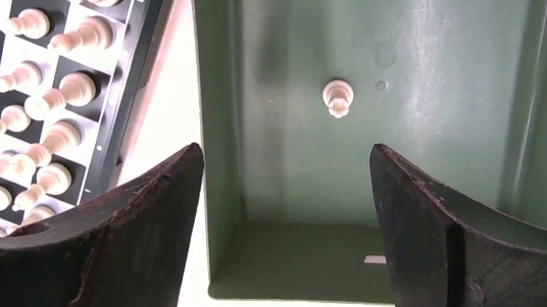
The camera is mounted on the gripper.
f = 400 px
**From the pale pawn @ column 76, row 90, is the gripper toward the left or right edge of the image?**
Right

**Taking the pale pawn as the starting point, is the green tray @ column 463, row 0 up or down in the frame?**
Up

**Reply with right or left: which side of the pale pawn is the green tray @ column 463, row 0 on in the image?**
Right

